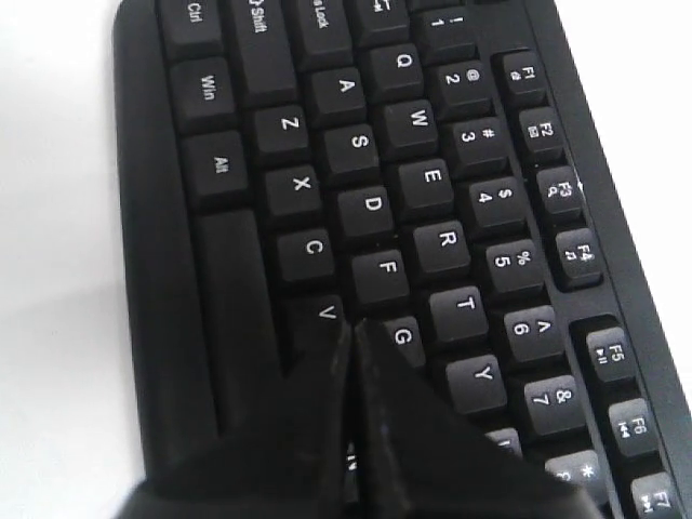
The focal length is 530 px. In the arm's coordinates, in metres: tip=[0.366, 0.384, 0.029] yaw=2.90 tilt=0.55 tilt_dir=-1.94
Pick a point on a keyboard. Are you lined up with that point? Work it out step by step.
Keyboard: at (250, 261)
Where the gripper would land: (343, 380)
Offset right in the picture ≈ -0.026 m
Offset up in the picture ≈ 0.032 m
Picture right, in the arm's axes = (cos(yaw), sin(yaw)) = (cos(2.90), sin(2.90)) = (-0.971, 0.239)
Picture up, in the arm's axes = (-sin(yaw), cos(yaw)) = (-0.239, -0.971)
Move = offset right × picture right + offset up × picture up = -0.026 × (-0.971, 0.239) + 0.032 × (-0.239, -0.971) = (0.018, -0.037) m
Target = tip + move = (0.366, 0.384) + (0.018, -0.037) = (0.384, 0.347) m
Length of the move = √(0.018² + (-0.037)²) = 0.041 m
Lined up (within 0.02 m)? 0.041 ≥ 0.02, so no
